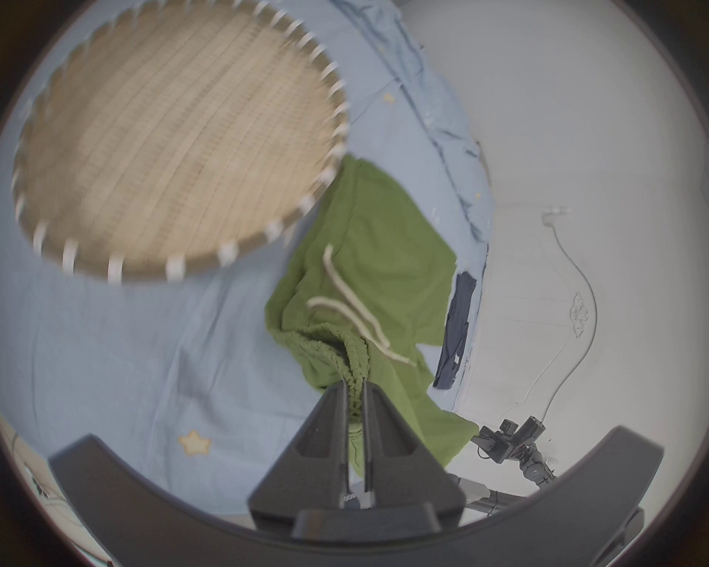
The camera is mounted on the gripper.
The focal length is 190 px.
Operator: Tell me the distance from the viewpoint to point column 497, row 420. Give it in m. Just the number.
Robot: 0.643
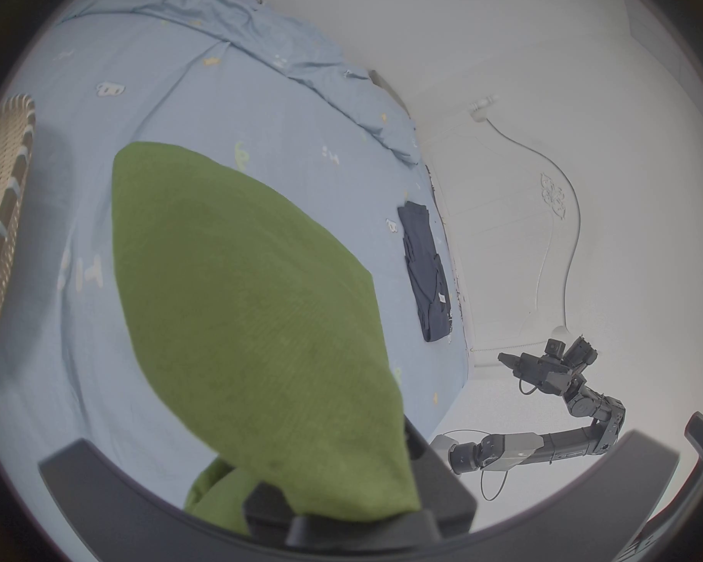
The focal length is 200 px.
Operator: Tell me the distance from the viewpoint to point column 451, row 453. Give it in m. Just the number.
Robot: 0.393
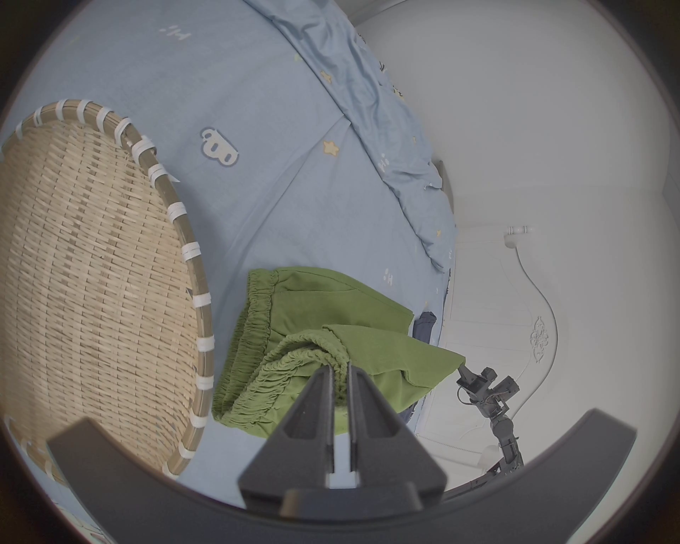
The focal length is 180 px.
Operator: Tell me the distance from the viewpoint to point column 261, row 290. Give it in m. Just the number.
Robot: 0.184
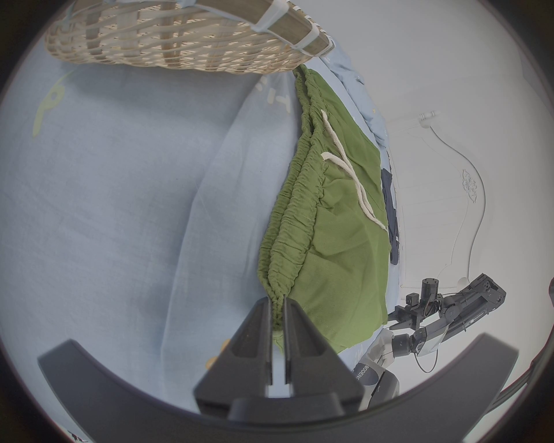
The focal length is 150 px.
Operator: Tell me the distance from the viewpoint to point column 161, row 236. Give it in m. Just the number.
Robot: 0.066
